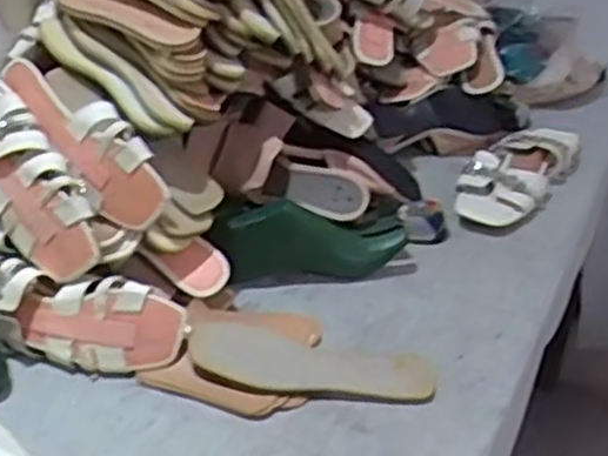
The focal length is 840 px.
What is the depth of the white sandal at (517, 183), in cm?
112.9
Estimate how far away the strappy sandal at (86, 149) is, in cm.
91.8
